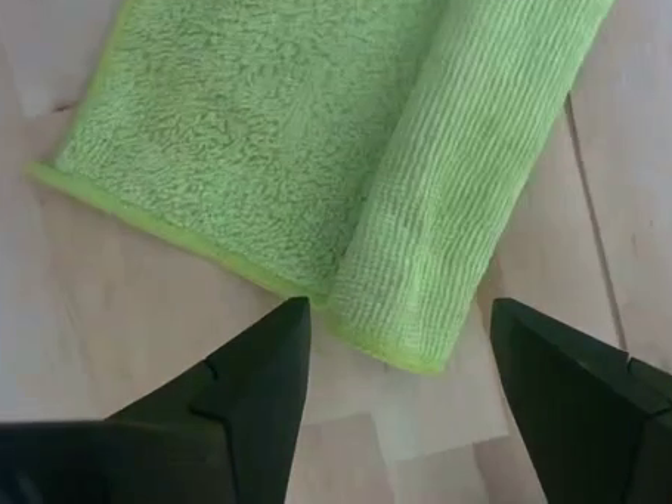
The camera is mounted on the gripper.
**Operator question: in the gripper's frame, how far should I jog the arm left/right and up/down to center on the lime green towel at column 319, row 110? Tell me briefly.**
Move 2.8 centimeters to the left and 4.0 centimeters up.

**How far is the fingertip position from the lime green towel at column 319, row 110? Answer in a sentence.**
The Euclidean distance from the gripper fingertips to the lime green towel at column 319, row 110 is 8.4 centimeters.

